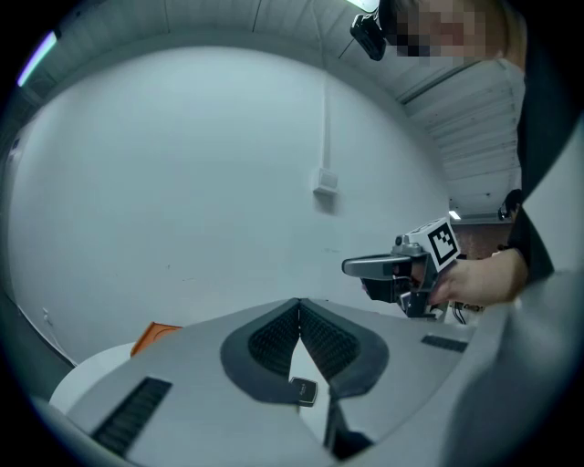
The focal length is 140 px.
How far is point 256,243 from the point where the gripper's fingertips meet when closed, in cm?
36.5

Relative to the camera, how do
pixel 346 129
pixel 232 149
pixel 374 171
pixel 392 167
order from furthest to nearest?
pixel 392 167, pixel 374 171, pixel 346 129, pixel 232 149

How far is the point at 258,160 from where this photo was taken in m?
0.452

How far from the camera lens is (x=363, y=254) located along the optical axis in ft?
1.988

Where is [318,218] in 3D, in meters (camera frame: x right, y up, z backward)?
(0.097, 0.054, -0.528)

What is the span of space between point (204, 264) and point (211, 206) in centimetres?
18.7

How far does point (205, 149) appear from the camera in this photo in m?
0.390

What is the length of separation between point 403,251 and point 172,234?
0.599 metres

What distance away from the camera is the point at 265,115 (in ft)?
1.504

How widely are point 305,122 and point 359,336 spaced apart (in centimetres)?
70.8

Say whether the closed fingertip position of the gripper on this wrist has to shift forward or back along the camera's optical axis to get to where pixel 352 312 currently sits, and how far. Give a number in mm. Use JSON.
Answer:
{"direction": "back", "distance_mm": 30}

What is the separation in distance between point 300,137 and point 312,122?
0.119 meters

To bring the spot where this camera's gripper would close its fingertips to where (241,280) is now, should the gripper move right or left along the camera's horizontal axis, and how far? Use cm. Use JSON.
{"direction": "left", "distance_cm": 18.3}

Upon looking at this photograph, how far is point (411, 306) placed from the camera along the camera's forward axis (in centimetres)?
17.2

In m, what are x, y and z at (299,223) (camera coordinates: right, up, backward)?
(0.021, 0.034, -0.501)

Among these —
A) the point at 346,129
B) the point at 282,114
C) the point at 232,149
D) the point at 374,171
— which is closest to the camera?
the point at 232,149

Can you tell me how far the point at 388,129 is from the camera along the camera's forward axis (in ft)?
2.424

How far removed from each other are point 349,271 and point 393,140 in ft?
3.628

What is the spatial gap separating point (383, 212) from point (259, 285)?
0.702 meters

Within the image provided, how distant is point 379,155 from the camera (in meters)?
0.671

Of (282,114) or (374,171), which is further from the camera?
(374,171)

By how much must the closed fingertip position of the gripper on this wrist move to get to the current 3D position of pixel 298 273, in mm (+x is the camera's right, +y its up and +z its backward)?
(10, -98, -387)

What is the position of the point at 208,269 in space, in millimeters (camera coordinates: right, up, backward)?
(-276, -120, -396)

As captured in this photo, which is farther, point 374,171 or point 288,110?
point 374,171

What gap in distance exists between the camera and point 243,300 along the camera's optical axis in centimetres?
42.9

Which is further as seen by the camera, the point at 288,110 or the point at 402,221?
the point at 402,221

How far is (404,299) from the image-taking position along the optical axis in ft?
0.588
